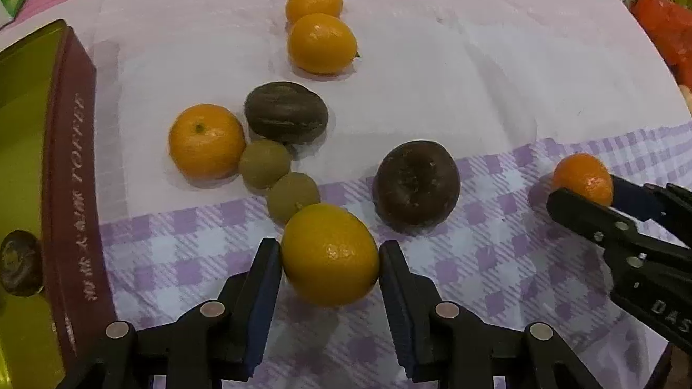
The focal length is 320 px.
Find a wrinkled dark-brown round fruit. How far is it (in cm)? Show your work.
Location: (419, 181)
Opposite edges: (374, 200), (458, 171)
Apparent size = √((458 - 374)² + (200 - 171)²) = 89 px
True size ≈ 4.2 cm
Distance from the camera = focal length × true size / apparent size = 320 × 4.2 / 89 = 15.1 cm
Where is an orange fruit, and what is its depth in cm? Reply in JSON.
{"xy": [205, 136], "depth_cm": 13.9}
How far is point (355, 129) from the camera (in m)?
0.180
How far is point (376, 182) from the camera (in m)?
0.155
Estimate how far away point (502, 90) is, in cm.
20.4
